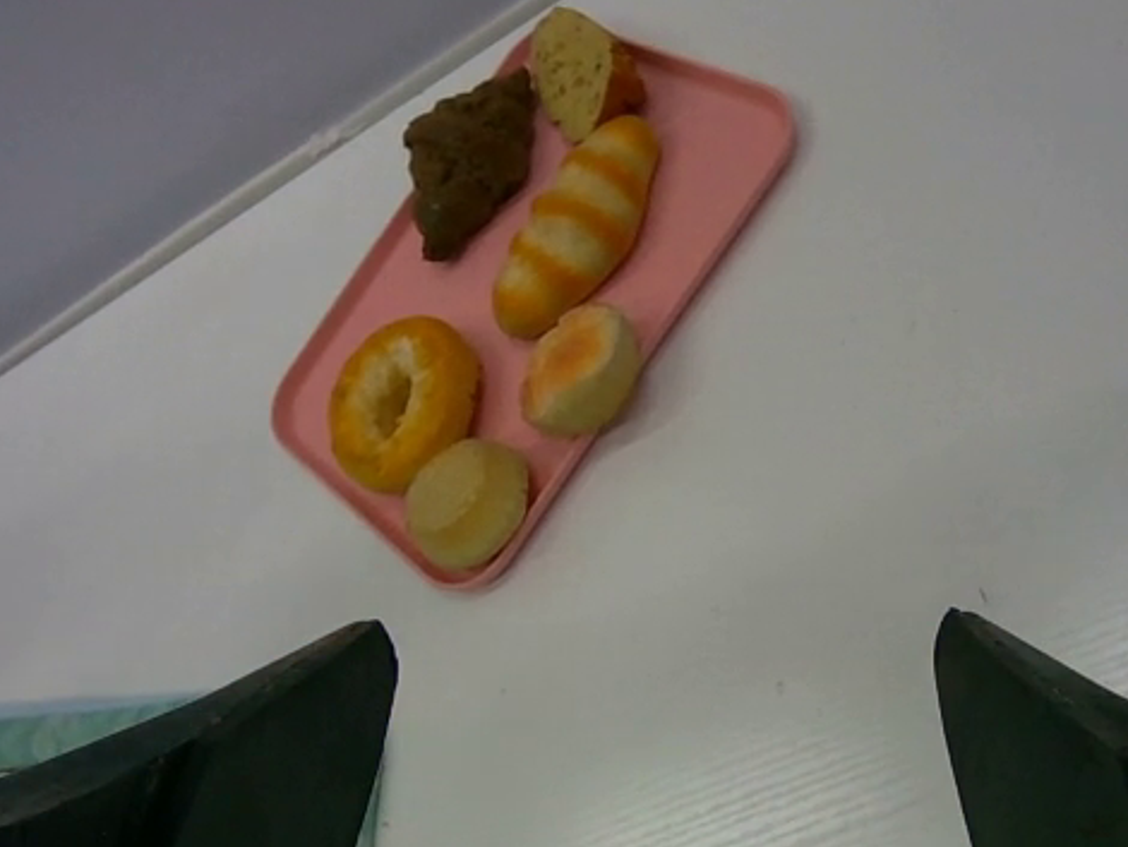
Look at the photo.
1. Depth estimate for the small golden bread roll located at (464, 505), please.
(A) 71.1 centimeters
(B) 26.9 centimeters
(C) 43.7 centimeters
(D) 115.5 centimeters
C
2. What distance is the small round bread bun located at (406, 392) from the camera at?
(A) 50.3 centimeters
(B) 17.8 centimeters
(C) 29.9 centimeters
(D) 10.6 centimeters
A
3. Does the small round bread bun located at (406, 392) stretch wider than 4 centimeters?
(A) No
(B) Yes
B
